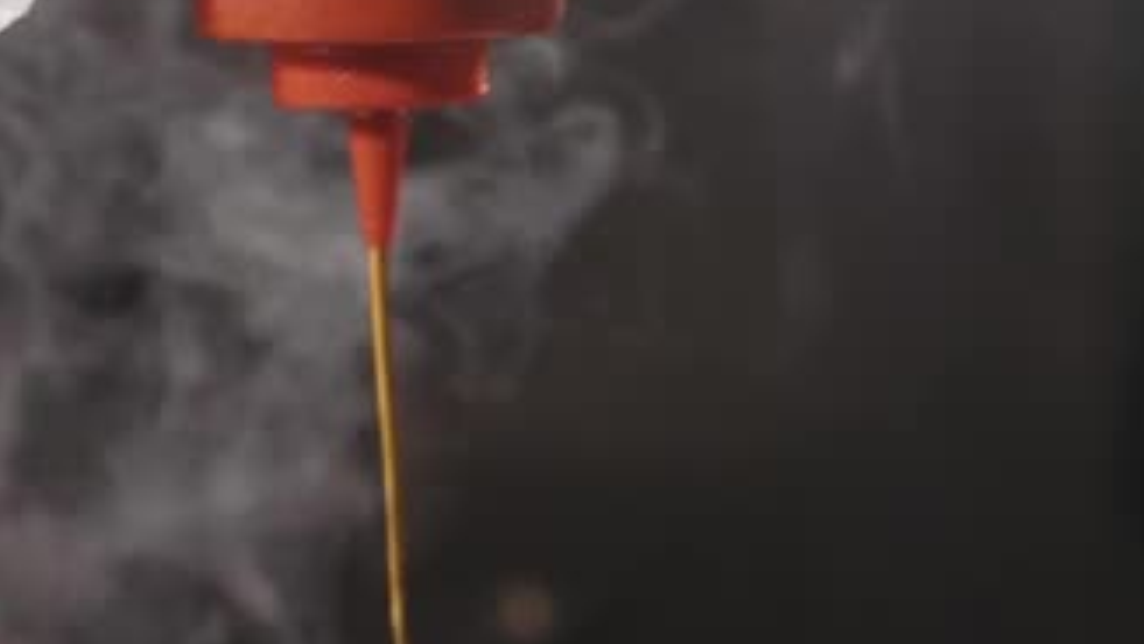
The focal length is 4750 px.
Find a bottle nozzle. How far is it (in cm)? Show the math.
Pixel: (379, 173)
Endpoints: (379, 250), (383, 110)
Size in pixels = √((383 - 379)² + (250 - 110)²) = 140 px
True size ≈ 2.6 cm
Depth = focal length · true size / size in pixels = 4750 · 2.6 / 140 = 88.2 cm
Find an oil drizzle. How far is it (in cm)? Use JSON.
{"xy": [397, 610], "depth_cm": 92.6}
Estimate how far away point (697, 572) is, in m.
1.114
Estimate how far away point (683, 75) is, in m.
1.093
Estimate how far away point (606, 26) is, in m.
1.096
